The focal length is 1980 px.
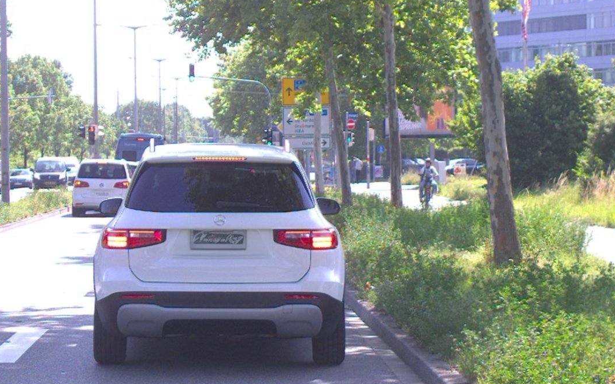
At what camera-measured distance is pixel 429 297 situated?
1697 centimetres

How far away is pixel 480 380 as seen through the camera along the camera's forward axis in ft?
40.2

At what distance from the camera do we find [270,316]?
1345 cm

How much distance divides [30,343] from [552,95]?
182ft

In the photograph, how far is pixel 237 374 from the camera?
1410 cm

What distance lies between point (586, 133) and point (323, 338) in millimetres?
56870

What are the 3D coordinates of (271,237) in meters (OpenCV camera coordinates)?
(-0.25, 0.31, 13.57)

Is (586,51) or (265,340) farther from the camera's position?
(586,51)

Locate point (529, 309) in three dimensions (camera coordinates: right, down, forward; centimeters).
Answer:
(170, 90, 1530)

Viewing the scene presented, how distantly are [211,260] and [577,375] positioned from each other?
3298 millimetres

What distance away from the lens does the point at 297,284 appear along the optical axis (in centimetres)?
1358

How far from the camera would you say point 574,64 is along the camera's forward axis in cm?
7051

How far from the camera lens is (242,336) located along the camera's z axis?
13490mm

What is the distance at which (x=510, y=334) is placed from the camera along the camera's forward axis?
43.1ft

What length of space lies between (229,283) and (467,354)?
171cm

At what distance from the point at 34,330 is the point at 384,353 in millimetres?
3591

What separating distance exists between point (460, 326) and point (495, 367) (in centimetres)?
230

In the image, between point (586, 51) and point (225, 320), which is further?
point (586, 51)

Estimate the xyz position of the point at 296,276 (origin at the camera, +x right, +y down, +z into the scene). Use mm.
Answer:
(-74, 575, 13577)

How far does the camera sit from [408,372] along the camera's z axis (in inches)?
560
